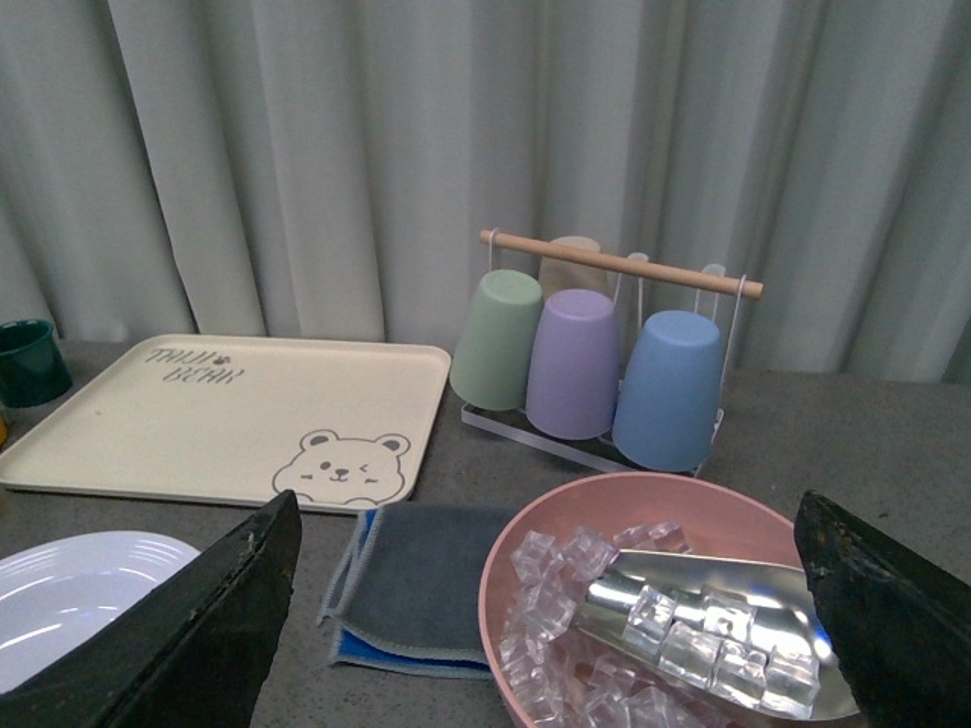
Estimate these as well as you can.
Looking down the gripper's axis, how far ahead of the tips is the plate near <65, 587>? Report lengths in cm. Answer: 20.4 centimetres
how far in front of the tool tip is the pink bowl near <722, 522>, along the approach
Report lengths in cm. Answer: 20.7 centimetres
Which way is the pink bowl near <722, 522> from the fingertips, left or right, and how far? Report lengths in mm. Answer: right 141 millimetres
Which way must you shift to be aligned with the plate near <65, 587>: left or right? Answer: left
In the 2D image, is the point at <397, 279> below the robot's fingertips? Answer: no
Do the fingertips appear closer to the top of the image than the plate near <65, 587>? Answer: yes
